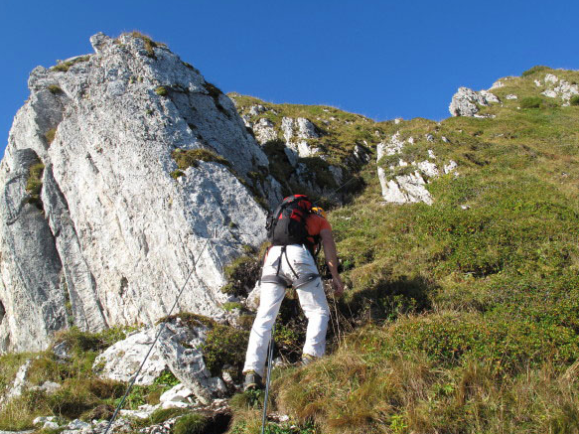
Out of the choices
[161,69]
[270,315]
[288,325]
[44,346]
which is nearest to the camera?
[270,315]

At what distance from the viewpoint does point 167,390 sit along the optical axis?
707 cm

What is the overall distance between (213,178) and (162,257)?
3497 mm

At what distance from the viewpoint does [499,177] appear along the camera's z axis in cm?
1606

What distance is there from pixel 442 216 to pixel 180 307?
8.90m

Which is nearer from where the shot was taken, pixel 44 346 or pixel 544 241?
pixel 544 241

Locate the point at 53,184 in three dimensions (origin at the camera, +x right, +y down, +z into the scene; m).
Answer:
(-11.76, -1.64, 18.76)

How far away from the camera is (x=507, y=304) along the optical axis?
743cm

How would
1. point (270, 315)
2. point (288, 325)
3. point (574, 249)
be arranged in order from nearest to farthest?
point (270, 315), point (288, 325), point (574, 249)

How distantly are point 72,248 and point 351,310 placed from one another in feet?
47.4

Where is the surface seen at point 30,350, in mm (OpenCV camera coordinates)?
(-11320, 5811, 16626)

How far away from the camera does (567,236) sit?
34.1 ft

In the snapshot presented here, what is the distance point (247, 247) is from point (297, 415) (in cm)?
715

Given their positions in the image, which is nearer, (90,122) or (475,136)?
(90,122)

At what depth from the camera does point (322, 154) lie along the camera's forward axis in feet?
83.0

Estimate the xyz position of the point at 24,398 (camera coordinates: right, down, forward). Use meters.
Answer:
(-4.97, 3.41, 7.15)

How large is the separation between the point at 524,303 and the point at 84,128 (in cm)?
1877

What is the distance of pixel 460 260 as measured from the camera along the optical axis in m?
9.64

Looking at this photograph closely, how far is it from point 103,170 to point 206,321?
36.6 feet

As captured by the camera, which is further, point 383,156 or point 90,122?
point 383,156

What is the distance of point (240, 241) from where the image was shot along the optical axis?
12.1 metres

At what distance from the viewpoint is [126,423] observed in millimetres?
5443

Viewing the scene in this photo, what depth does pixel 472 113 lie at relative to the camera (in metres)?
32.3
